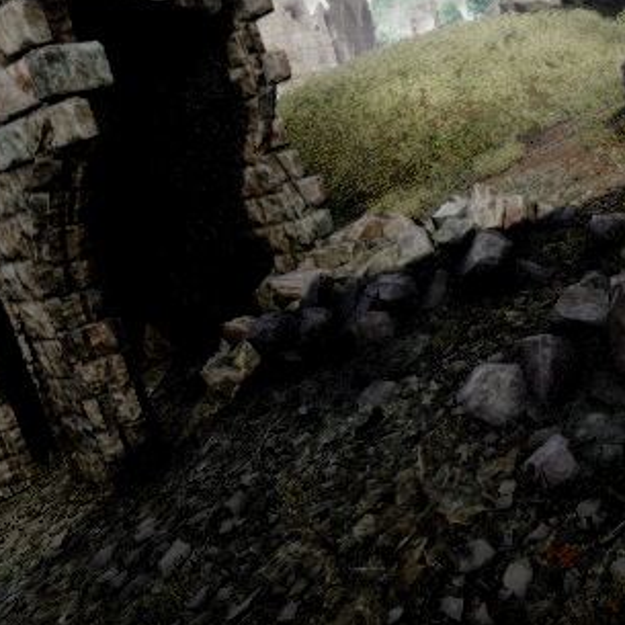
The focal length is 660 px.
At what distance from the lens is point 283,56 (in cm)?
796

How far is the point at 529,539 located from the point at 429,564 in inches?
22.3

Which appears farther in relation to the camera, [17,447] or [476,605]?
[17,447]

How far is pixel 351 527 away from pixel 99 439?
326 cm

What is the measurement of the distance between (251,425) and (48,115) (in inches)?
129

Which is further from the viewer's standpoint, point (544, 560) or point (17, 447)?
point (17, 447)

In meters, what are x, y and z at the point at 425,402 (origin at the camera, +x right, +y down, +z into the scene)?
(0.87, 0.65, 5.06)

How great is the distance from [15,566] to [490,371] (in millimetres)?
4611

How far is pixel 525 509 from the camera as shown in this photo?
3.64 metres

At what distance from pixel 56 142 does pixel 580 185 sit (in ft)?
18.4

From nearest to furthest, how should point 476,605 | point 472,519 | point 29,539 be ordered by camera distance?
point 476,605 → point 472,519 → point 29,539

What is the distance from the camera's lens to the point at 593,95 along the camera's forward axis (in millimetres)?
11461

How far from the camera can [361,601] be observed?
3747mm

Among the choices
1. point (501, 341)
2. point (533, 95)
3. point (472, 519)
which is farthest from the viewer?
point (533, 95)

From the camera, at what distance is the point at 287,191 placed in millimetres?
8423

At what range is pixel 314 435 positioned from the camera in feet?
18.3

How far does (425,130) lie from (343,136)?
7.87 feet

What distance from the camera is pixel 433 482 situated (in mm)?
4229

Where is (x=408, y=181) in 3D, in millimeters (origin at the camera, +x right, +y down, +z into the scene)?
(2147, -2907, 13939)

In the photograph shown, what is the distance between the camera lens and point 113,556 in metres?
5.67

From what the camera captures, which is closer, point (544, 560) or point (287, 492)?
point (544, 560)

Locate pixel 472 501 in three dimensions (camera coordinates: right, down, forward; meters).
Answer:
(0.94, 1.05, 3.91)

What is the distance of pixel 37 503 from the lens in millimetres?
7953
